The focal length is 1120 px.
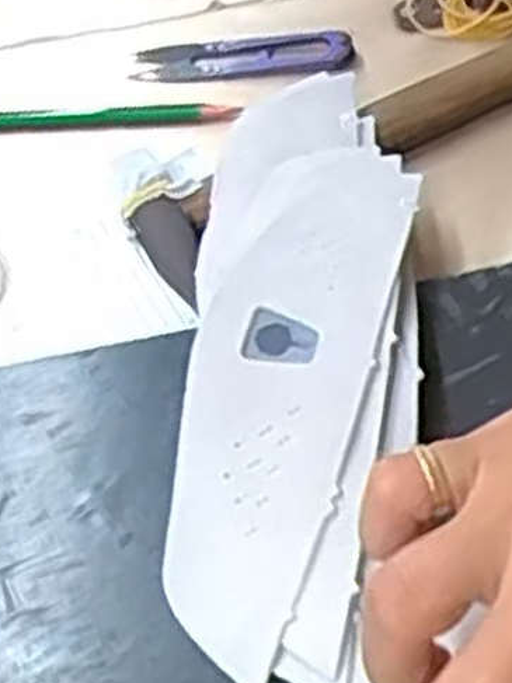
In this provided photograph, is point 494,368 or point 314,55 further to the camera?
point 314,55

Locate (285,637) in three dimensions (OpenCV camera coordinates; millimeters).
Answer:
(9, 81, 330)

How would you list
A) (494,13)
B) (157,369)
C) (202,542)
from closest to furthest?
(202,542) < (157,369) < (494,13)

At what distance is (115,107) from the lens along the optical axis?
1.619ft

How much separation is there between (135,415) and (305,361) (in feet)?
0.211

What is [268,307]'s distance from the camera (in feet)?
1.188

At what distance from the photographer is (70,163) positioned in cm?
47.1

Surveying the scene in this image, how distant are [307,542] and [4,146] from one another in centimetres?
24.4

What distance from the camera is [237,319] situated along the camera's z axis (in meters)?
0.360

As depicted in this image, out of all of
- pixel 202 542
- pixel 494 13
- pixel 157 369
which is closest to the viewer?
pixel 202 542

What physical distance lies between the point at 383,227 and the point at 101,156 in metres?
0.142

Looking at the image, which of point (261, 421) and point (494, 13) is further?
point (494, 13)

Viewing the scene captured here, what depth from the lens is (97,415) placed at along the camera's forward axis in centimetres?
38.5

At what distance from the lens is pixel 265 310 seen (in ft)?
1.186

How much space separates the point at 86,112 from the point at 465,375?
0.222 metres

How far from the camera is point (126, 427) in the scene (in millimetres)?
381

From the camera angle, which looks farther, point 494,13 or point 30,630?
point 494,13

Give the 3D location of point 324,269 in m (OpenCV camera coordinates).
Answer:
(0.023, -0.024, 0.370)

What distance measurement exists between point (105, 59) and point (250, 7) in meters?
0.073

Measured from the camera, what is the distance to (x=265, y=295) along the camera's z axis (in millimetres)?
364

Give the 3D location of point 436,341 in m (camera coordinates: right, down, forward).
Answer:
(0.061, 0.000, 0.382)

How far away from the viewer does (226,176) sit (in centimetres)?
42.9

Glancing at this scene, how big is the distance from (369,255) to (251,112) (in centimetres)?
11.8
